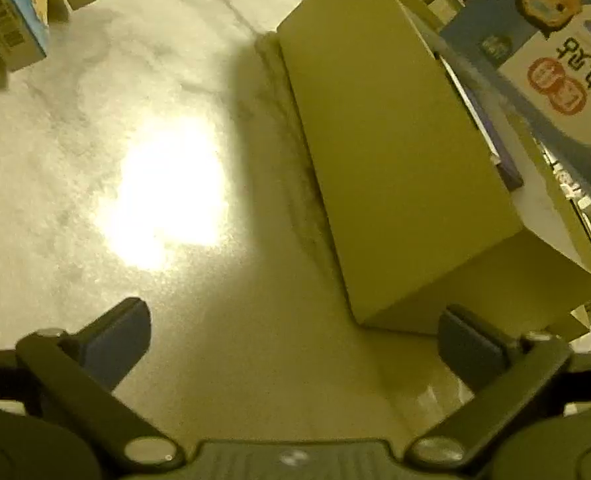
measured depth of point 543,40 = 8.8 inches.
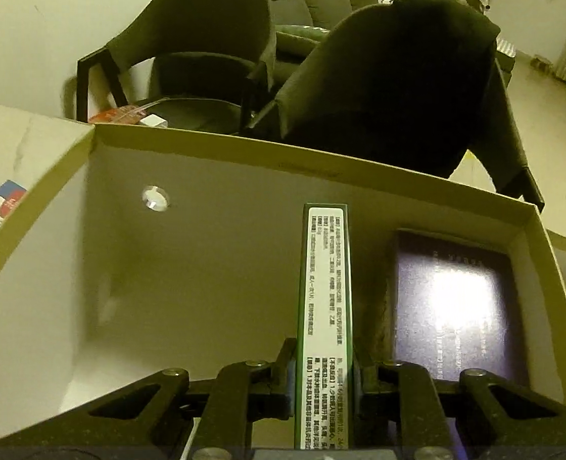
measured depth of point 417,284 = 6.3 inches.
